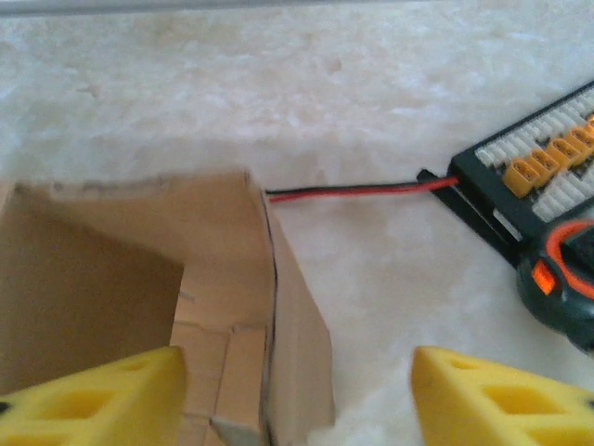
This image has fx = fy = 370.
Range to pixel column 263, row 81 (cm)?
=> 30.6
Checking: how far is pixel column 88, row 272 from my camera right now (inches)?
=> 4.0
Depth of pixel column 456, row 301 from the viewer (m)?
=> 0.202
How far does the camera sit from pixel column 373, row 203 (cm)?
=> 23.7
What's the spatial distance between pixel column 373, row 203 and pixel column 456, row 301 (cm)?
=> 7.7
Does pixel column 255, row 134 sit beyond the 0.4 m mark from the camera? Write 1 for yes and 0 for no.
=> 0
